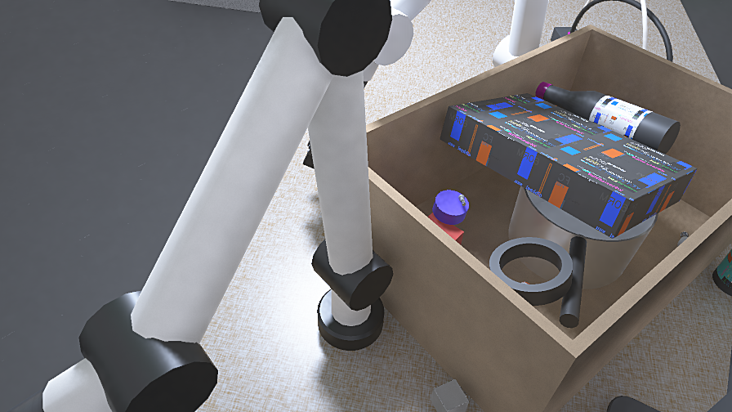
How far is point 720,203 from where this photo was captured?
0.932 m

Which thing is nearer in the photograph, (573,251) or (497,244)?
(573,251)

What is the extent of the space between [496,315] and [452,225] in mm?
246

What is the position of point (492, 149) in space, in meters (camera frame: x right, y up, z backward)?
(0.180, 0.081, -0.763)

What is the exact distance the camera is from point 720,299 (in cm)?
83.2

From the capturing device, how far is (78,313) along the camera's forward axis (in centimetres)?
148.5

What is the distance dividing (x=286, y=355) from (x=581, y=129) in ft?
1.804

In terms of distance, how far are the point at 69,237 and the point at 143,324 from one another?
1.509 metres

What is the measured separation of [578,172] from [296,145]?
41.3cm

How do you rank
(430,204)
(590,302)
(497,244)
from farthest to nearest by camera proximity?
(430,204) → (497,244) → (590,302)

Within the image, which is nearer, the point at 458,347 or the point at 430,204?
the point at 458,347

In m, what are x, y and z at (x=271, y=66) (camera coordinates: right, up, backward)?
(-0.069, 0.102, -0.393)

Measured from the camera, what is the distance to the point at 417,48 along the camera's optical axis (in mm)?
1351

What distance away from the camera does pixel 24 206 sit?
1764 millimetres

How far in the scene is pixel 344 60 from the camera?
1.348 ft

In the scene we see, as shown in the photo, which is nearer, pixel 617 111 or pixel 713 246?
pixel 713 246

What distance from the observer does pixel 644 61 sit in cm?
93.1

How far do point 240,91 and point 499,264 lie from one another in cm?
183.2

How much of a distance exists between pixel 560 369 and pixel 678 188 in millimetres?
374

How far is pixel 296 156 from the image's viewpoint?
1.036m

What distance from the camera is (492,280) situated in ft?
1.853

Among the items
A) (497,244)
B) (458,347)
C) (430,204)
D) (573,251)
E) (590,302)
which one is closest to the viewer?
(458,347)

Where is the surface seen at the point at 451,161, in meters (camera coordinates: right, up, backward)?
(0.149, 0.078, -0.934)
